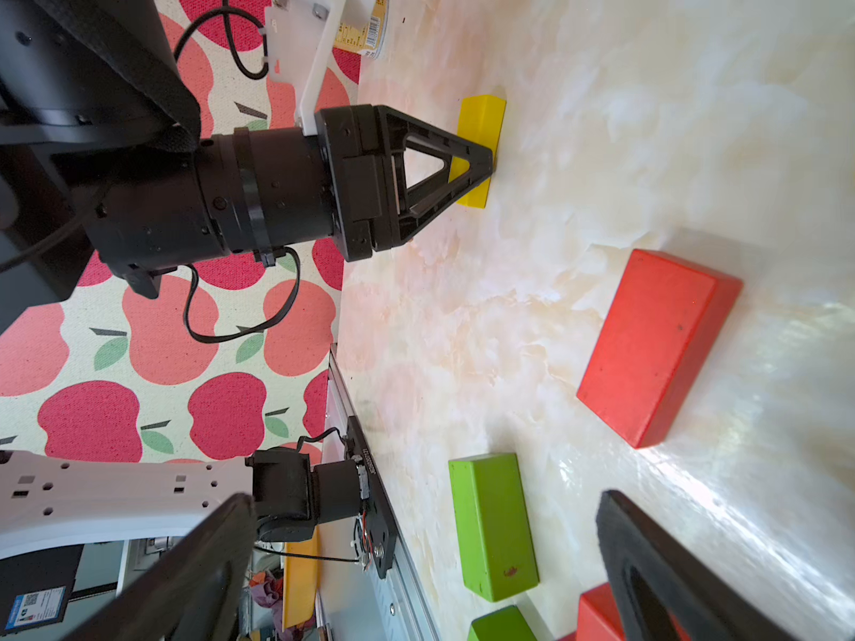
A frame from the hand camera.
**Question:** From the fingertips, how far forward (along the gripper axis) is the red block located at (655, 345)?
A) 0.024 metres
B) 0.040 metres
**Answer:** B

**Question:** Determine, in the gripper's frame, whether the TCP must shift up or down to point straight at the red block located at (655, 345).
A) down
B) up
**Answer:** B

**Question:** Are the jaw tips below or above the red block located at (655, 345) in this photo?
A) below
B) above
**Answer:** A

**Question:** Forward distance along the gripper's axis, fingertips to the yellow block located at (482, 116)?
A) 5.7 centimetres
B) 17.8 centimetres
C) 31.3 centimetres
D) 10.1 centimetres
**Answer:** B

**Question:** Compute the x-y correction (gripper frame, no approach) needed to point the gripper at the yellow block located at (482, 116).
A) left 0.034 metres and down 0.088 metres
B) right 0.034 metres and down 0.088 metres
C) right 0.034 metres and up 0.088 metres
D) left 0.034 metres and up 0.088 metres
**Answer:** C

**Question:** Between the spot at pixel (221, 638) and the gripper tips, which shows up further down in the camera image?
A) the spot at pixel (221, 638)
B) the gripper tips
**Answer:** A

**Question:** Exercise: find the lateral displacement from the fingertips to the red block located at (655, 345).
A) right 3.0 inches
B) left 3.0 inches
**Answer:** A

